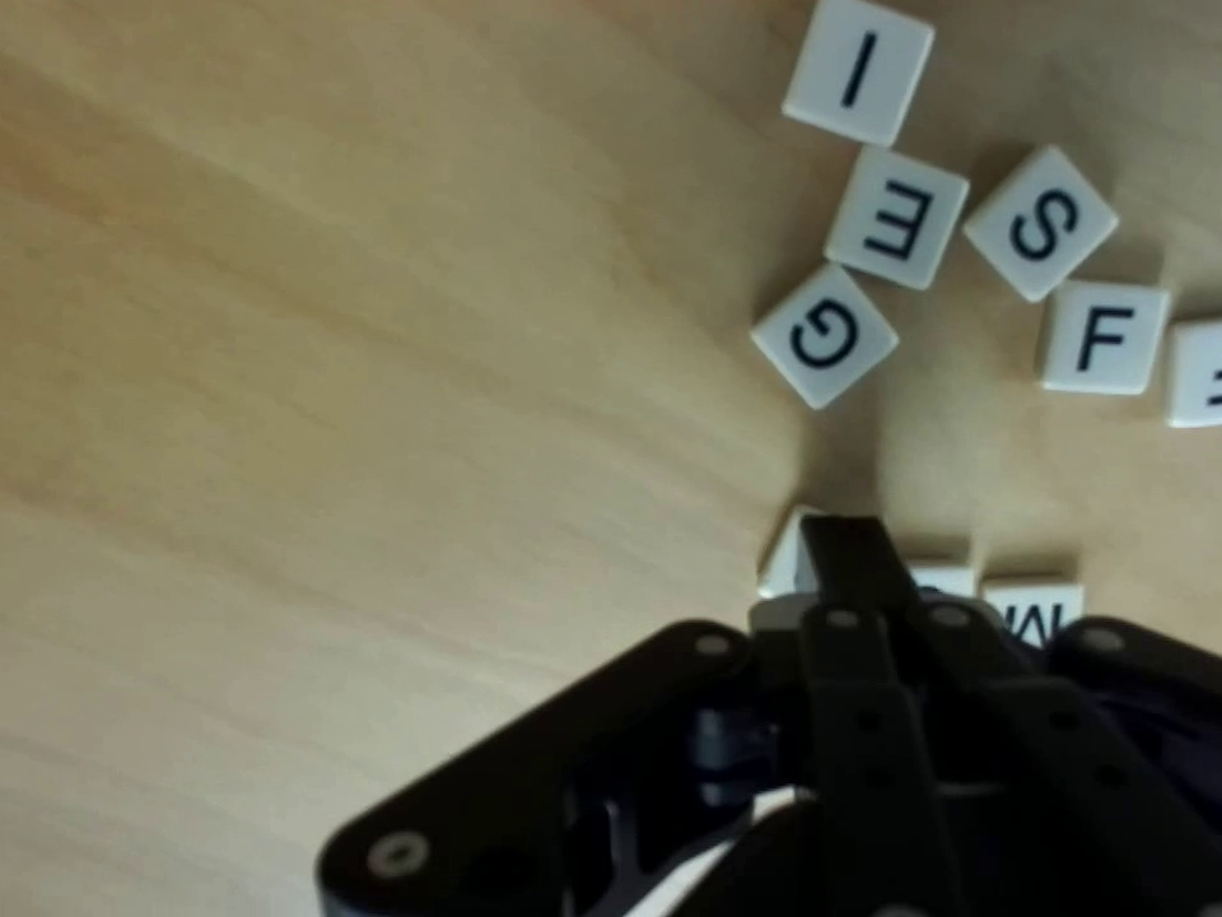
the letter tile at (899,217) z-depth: 15 centimeters
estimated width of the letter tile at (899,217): 2 centimeters
